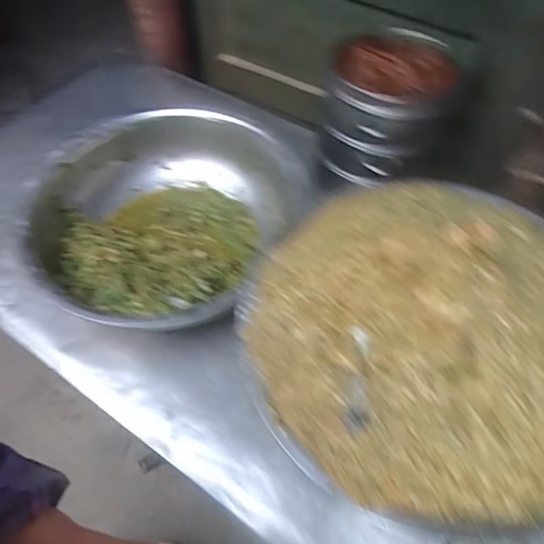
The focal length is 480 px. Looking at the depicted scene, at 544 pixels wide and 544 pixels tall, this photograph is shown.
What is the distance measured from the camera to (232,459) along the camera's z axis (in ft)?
1.814

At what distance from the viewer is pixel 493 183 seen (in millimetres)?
714

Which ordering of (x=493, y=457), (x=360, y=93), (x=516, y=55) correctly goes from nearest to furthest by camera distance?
(x=493, y=457)
(x=360, y=93)
(x=516, y=55)

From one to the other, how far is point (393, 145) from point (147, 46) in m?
0.615

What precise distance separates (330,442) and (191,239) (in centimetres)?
39.6

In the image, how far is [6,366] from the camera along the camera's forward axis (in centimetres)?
144.6

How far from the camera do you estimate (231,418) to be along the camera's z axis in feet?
1.892

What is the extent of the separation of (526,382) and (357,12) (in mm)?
668

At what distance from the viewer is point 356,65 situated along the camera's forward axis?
0.652 m

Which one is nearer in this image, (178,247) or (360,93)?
(360,93)

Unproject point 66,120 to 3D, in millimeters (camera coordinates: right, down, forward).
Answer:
(-391, -289, 904)

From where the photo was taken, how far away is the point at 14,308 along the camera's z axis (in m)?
0.670

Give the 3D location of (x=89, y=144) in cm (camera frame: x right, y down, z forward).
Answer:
(-27.9, -19.5, 72.6)

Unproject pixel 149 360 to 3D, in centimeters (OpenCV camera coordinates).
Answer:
(-15.9, 11.6, 61.8)

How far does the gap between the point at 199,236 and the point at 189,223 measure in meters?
0.039

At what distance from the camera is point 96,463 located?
129.5 centimetres

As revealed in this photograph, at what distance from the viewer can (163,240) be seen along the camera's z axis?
705 mm

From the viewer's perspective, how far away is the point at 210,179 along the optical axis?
2.591 ft

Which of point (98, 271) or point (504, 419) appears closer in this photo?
point (504, 419)

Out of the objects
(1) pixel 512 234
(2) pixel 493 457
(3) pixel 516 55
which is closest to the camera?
(2) pixel 493 457

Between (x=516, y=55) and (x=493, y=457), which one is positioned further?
(x=516, y=55)

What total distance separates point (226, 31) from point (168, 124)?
1.036 ft

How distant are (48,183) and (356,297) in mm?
492
